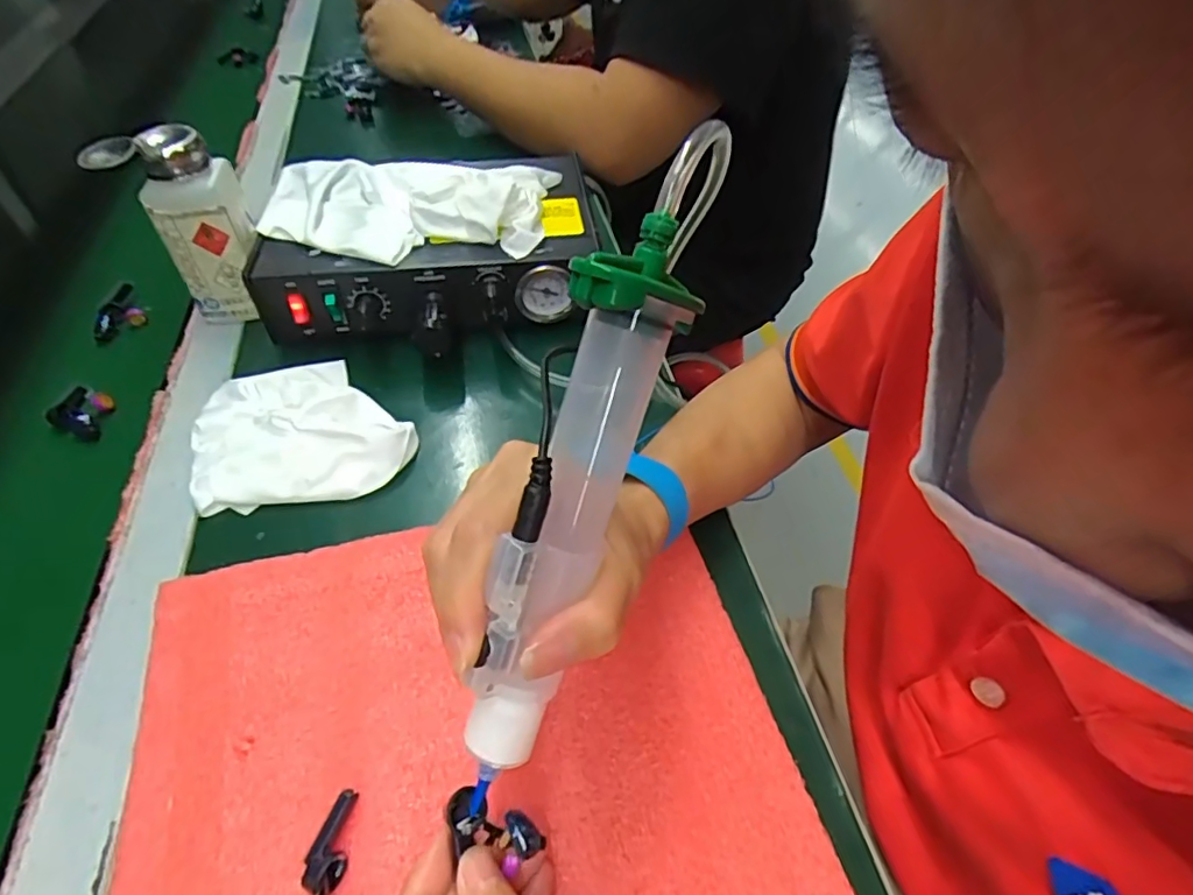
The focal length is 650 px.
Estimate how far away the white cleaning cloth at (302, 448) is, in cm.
39.1
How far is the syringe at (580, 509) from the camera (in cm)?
19.5
